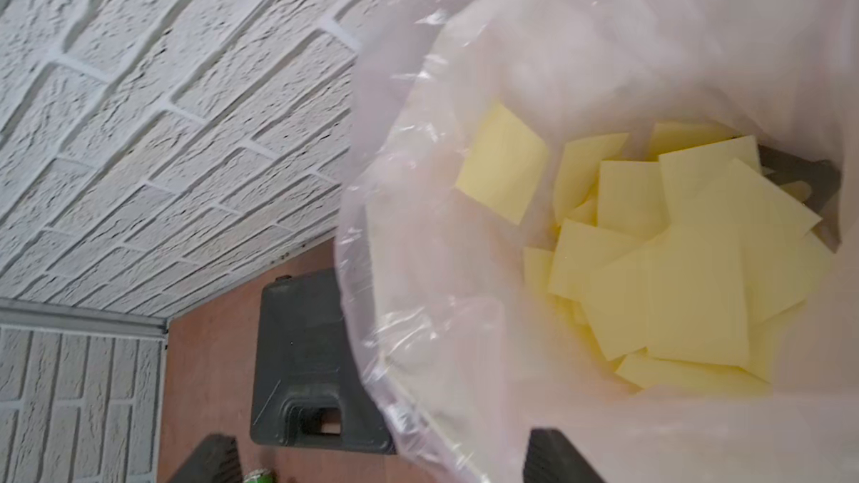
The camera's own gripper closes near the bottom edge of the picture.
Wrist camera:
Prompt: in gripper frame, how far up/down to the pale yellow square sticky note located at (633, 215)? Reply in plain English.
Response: You'd move 6.7cm down.

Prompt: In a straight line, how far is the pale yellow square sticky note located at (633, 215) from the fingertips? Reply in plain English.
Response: 27.5cm away.

